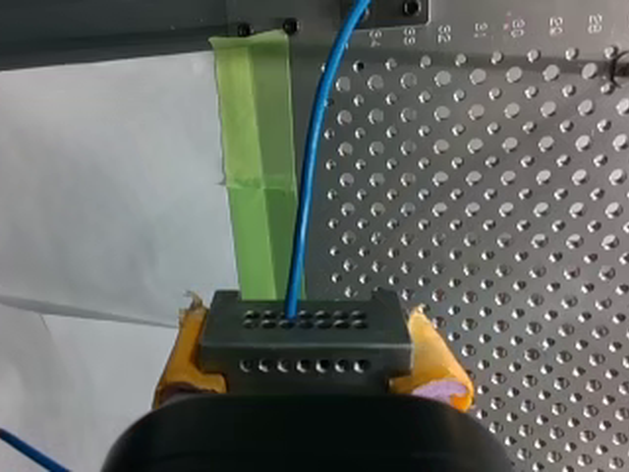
In three-dimensional space, how far apart are the point at (107, 347) and the point at (146, 183)?
Answer:
around 15.5 centimeters
Estimate the camera's range to the point at (146, 183).
Answer:
around 42.7 centimeters
Let me know the depth of the point at (325, 156).
Answer:
around 38.9 centimeters
Find the distance between the point at (441, 286) and the camera.
Answer:
around 39.9 centimeters
How far away from the viewer does the point at (107, 347) sit?
Answer:
around 49.0 centimeters
